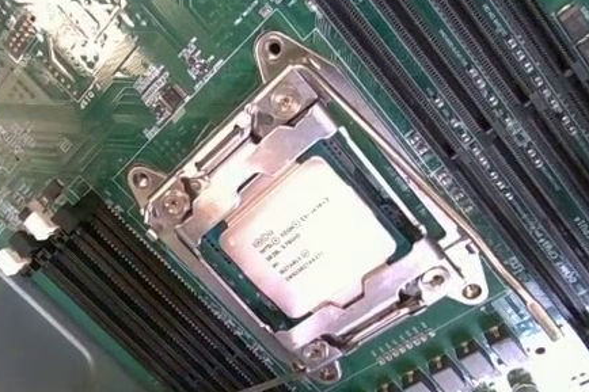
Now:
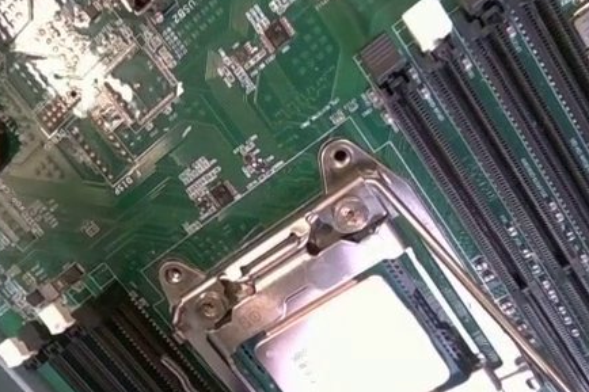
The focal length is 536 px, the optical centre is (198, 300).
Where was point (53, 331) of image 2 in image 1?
[39, 238]
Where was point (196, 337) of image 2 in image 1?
[166, 234]
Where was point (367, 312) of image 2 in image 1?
[313, 193]
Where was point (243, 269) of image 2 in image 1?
[198, 165]
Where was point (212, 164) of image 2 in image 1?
[161, 70]
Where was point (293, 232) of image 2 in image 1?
[237, 124]
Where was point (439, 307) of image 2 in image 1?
[378, 183]
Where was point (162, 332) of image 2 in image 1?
[138, 235]
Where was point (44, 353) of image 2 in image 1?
[35, 261]
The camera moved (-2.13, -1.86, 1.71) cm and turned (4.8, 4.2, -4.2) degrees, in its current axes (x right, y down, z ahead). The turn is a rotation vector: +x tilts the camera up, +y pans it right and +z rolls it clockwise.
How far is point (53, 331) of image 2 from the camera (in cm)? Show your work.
Match in image 1: (39, 238)
Lens distortion: small
With the camera's turn undone = (39, 238) rotated by (-4.8, -4.2, 4.2) degrees = (0, 269)
Disparity in y = 269 - 331 = -62 px
Pixels from centre = 269 - 300 = -31 px
Depth = (focal length · move down - pixels from centre · move ahead) / disparity = (536 · (-1.86) - (-31) · 1.71) / (-62) = (-996.96 - (-53.01)) / (-62) = -943.95 / (-62) = 15.2 cm
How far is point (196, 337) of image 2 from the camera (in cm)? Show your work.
Match in image 1: (166, 234)
Lens distortion: small
With the camera's turn undone = (166, 234) rotated by (-4.8, -4.2, 4.2) degrees = (130, 275)
Disparity in x = 130 - 196 = -66 px
Pixels from centre = 130 - 198 = -68 px
Depth = (focal length · move right - pixels from centre · move ahead) / disparity = (536 · (-2.13) - (-68) · 1.71) / (-66) = (-1141.68 - (-116.28)) / (-66) = -1025.4 / (-66) = 15.5 cm
